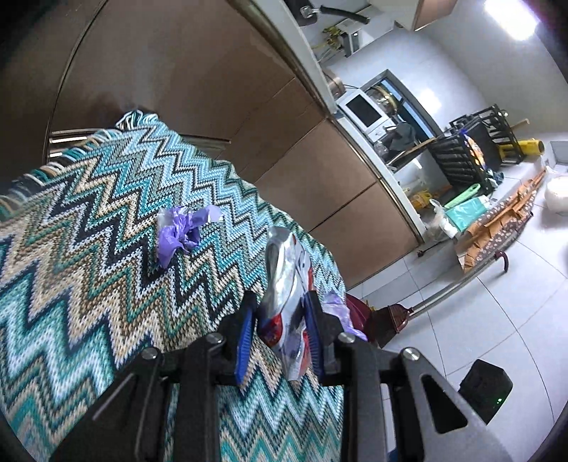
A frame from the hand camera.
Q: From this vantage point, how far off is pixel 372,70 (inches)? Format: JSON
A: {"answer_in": 49.6}
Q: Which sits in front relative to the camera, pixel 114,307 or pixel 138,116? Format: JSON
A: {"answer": "pixel 114,307"}
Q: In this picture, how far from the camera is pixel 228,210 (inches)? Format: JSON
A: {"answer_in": 14.1}
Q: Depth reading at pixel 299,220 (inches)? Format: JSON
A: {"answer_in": 51.5}
